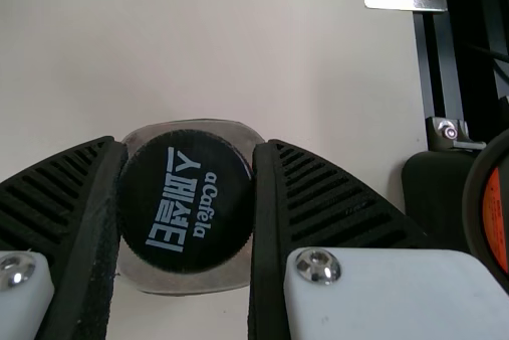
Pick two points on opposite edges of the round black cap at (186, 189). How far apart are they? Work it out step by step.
Real span ≈ 3.8 cm
Edge pixels: (186, 130), (186, 273)
Span in pixels = 273 - 130 = 143 px
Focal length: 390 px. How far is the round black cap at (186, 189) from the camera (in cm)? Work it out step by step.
Distance = focal length · real span / span in pixels = 390 · 3.8 / 143 = 10.4 cm
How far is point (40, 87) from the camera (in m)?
0.285
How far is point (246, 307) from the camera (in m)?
0.256
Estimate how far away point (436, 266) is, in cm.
6.7
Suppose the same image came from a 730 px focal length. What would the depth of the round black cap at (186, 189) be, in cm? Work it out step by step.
Distance = focal length · real span / span in pixels = 730 · 3.8 / 143 = 19.4 cm
